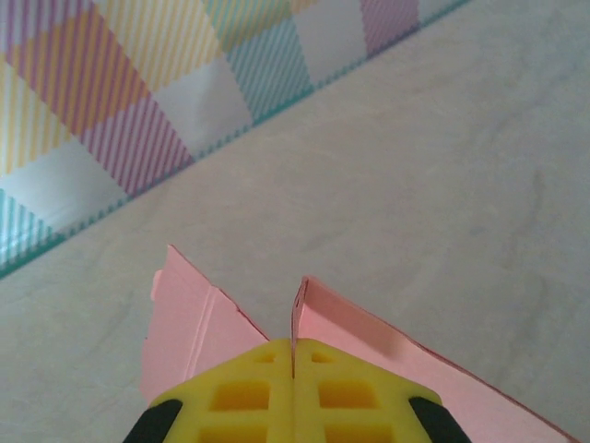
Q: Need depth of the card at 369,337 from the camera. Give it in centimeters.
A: Roughly 9.7 centimeters
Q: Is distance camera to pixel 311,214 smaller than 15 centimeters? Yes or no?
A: No
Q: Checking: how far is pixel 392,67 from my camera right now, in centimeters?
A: Roughly 41.9 centimeters
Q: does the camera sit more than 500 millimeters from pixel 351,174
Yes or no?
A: No
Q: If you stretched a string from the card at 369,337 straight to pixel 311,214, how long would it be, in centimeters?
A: Roughly 22.5 centimeters
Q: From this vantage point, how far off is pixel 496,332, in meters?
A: Roughly 0.220 meters
